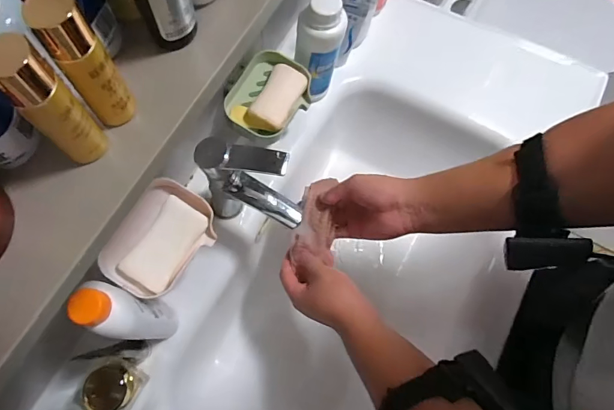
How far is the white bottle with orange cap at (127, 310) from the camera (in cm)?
41.0
